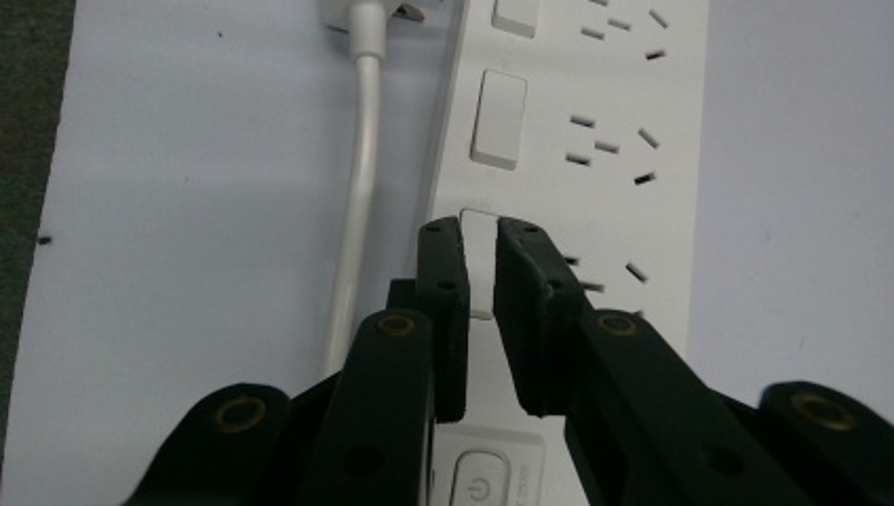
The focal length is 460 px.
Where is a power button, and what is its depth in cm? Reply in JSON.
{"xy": [481, 469], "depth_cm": 11.7}
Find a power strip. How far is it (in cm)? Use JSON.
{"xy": [566, 138], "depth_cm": 13.8}
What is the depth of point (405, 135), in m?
0.154
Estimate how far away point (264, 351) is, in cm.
13.6
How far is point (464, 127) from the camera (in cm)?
13.2
